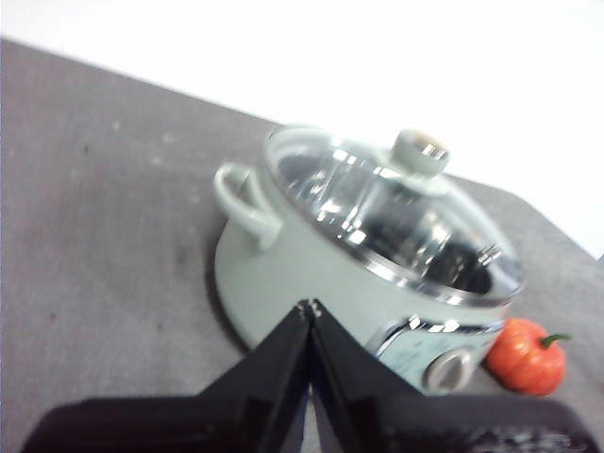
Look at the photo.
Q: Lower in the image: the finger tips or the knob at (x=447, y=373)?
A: the knob at (x=447, y=373)
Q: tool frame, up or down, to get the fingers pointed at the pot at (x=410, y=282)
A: down
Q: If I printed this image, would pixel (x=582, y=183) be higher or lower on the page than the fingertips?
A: higher
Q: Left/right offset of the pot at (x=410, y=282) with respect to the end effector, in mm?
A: 63 millimeters to the right
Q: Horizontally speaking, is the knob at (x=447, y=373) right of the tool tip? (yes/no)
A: yes
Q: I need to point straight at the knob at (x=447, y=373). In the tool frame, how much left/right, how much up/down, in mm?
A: 95 millimeters to the right, then 126 millimeters down
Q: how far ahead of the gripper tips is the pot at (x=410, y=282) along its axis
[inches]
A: ~4.8 inches
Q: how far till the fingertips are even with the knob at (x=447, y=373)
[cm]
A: ~12.6 centimeters
